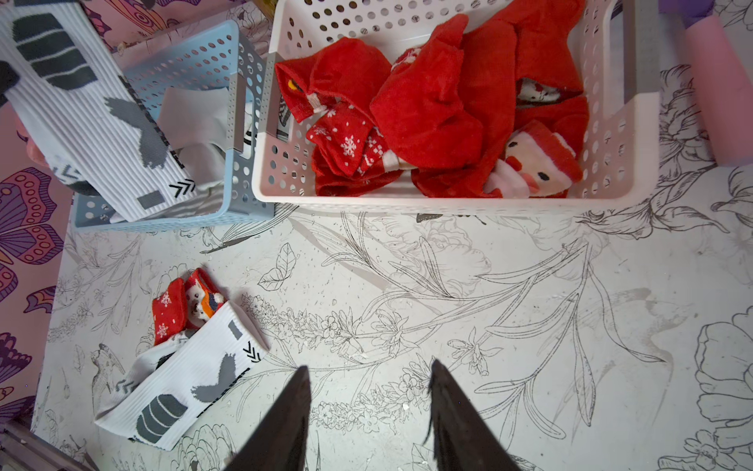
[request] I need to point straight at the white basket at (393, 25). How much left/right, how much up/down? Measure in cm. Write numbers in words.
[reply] Two centimetres right and fifteen centimetres up.
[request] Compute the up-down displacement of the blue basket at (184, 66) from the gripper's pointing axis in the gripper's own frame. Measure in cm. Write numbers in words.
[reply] Eleven centimetres up.
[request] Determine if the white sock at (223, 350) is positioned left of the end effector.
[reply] Yes.
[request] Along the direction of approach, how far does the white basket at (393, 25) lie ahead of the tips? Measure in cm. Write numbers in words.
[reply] Twenty-nine centimetres.
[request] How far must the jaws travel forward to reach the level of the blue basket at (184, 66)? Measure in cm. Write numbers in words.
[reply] Thirty-five centimetres.
